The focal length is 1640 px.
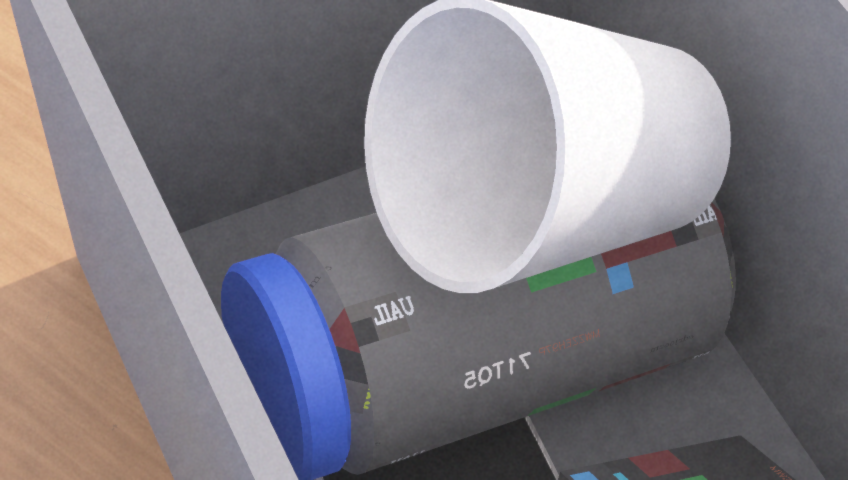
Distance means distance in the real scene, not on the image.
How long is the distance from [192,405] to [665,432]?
0.644 feet

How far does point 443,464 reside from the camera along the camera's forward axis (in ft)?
1.730

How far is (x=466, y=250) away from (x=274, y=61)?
0.391 feet

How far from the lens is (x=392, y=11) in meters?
0.548

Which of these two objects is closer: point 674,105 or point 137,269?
point 137,269

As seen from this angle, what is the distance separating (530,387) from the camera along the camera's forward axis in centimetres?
49.3

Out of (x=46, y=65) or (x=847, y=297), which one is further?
(x=847, y=297)

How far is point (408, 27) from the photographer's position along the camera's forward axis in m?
0.446

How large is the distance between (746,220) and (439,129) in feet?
0.372

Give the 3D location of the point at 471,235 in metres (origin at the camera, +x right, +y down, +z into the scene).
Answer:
(0.013, -0.001, 0.466)

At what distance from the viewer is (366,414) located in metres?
0.469

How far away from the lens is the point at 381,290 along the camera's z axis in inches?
18.54

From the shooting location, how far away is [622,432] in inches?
21.45

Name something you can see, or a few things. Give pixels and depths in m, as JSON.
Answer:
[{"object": "cup", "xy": [498, 142], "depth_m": 0.485}]

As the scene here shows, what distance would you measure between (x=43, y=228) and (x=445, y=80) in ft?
0.639

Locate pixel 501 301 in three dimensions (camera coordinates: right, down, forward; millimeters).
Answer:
(23, 18, 480)

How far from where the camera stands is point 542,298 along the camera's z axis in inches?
19.10
